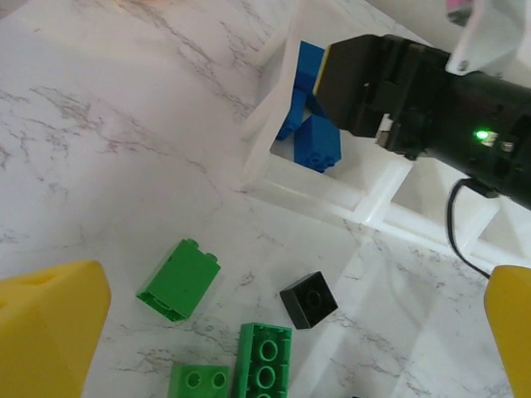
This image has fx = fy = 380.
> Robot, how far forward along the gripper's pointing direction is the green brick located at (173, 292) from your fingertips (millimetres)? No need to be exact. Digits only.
89
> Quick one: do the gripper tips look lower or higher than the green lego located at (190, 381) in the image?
higher
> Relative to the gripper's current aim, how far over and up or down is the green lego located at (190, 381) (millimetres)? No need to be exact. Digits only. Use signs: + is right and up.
-63, -149
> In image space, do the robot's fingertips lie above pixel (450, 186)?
no
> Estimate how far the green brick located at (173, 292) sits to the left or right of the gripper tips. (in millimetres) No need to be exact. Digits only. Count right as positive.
-74
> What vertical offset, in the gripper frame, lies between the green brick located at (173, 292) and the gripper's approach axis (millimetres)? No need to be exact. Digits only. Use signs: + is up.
-105
